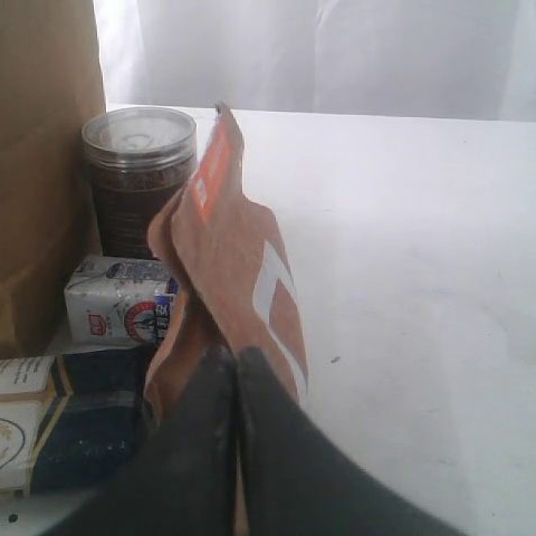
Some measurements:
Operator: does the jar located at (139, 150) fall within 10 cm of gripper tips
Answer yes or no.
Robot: No.
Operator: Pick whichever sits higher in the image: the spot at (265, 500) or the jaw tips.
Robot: The jaw tips.
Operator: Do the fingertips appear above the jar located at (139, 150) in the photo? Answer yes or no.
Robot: No.
